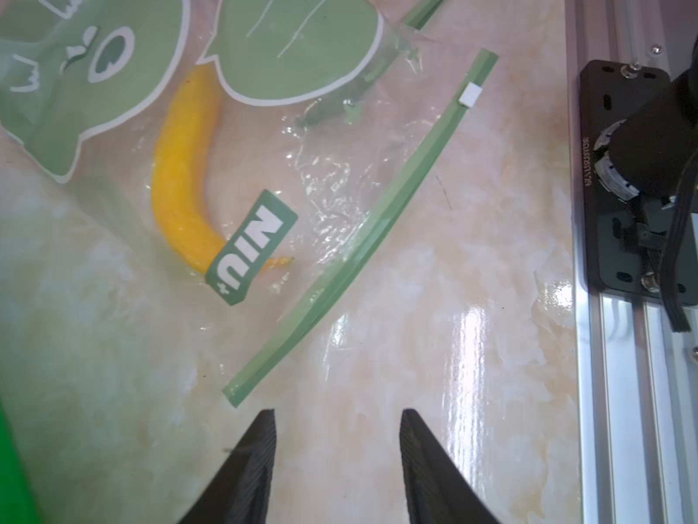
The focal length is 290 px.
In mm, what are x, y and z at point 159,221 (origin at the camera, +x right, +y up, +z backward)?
(-135, 27, -204)

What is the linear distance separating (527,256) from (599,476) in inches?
5.35

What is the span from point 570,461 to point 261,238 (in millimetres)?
231

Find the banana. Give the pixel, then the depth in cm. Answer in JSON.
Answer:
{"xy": [183, 182], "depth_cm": 20.7}

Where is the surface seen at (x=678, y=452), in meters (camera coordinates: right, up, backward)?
(0.209, -0.113, -0.194)

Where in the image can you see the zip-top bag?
(333, 182)

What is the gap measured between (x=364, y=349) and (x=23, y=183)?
31.1 centimetres

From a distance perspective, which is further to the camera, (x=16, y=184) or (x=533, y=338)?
(x=16, y=184)

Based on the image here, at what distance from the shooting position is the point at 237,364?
20.2 centimetres

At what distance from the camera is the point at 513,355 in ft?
0.68

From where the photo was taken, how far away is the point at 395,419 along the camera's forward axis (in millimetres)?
194

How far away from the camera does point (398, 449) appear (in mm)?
189

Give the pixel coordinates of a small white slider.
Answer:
[470,96]

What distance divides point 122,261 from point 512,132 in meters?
0.33

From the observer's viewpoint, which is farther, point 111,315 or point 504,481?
point 111,315

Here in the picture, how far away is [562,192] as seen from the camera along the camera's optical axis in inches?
9.47

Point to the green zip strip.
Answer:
(380, 218)

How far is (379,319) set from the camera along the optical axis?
0.693ft

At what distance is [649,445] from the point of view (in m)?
0.19

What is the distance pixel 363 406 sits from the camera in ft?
0.64

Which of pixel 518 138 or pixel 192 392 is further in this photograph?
pixel 518 138
